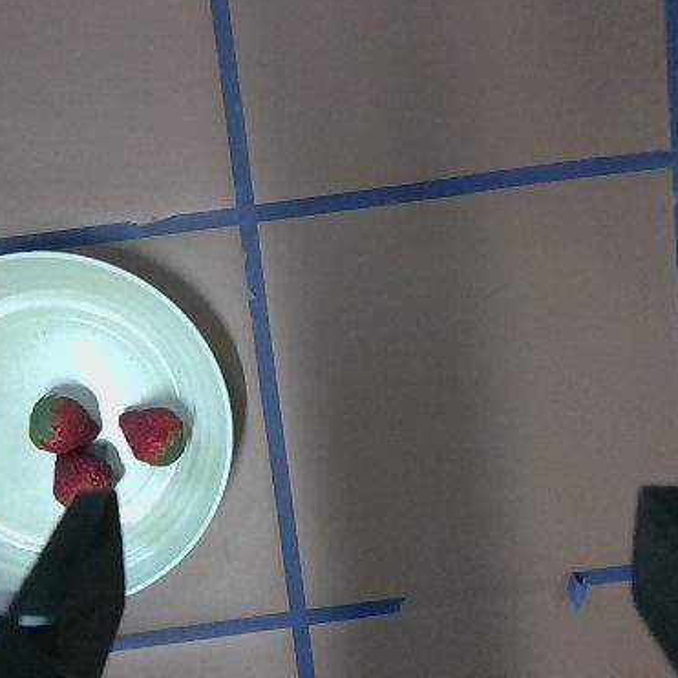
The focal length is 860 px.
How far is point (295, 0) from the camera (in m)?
0.450
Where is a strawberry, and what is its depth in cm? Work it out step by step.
Location: (156, 432)
Opposite edges: (127, 436), (185, 436)
Size in pixels = 185 − 127 = 58 px
Real size ≈ 3.1 cm
Distance = focal length × real size / size in pixels = 860 × 3.1 / 58 = 46.0 cm
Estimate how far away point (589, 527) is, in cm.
49.8
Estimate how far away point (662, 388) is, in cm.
48.6
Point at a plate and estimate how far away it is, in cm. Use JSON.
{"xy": [21, 326], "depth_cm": 46.5}
